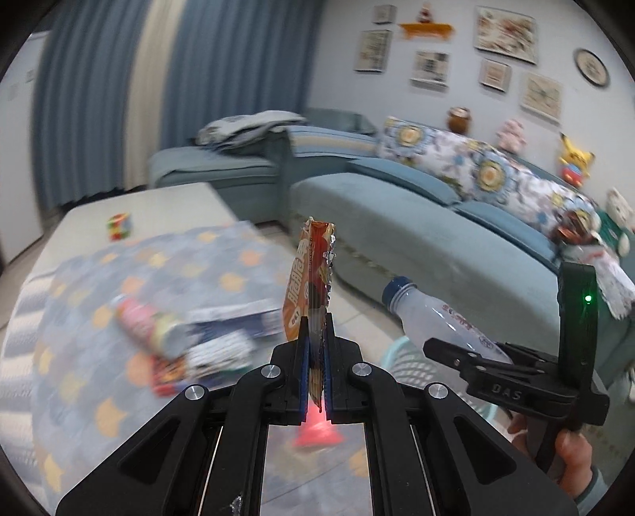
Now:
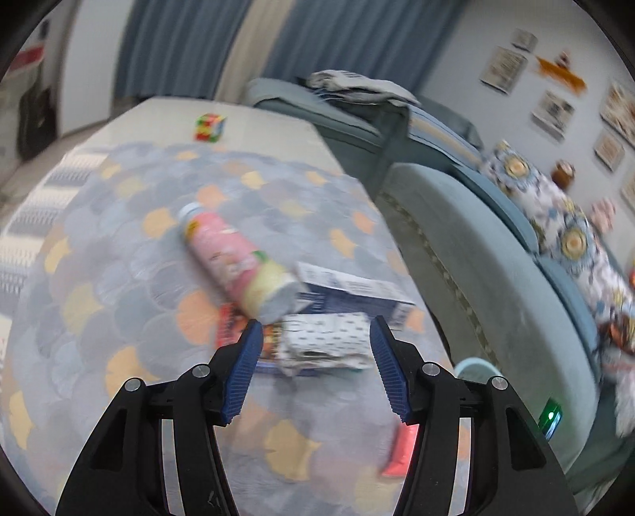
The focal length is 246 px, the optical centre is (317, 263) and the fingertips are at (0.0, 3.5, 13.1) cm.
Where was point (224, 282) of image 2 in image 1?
[144, 341]
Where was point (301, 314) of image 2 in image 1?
[198, 344]
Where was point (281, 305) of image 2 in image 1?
[177, 344]
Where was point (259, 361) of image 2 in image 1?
[178, 382]
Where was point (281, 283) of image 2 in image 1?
[167, 328]
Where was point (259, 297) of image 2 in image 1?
[156, 343]
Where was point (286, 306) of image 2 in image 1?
[182, 344]
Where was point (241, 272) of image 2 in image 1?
[147, 331]
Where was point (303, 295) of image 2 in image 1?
[193, 332]
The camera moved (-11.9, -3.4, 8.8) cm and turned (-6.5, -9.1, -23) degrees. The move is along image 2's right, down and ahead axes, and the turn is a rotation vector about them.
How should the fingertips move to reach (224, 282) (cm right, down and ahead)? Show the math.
In image 1: (144, 341)
Lens distortion: too large to triangulate
Depth ≈ 19.4 cm
Right of the camera ≈ -7.8 cm
Down from the camera ≈ 1.6 cm
From the fingertips = (right, down, depth) - fingertips = (-7.8, 1.6, 19.4) - (0.0, 3.5, 13.1) = (-7.8, -1.9, 6.3) cm
Between the fingers? no
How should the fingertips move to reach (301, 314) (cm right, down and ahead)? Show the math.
In image 1: (198, 344)
Lens distortion: too large to triangulate
Depth ≈ 22.8 cm
Right of the camera = (x - centre x) × depth / focal length = (301 - 317) × 22.8 / 246 = -1.5 cm
Down from the camera = (y - centre y) × depth / focal length = (314 - 263) × 22.8 / 246 = 4.7 cm
From the fingertips = (right, down, depth) - fingertips = (-1.5, 4.7, 22.8) - (0.0, 3.5, 13.1) = (-1.5, 1.2, 9.7) cm
Between the fingers? no
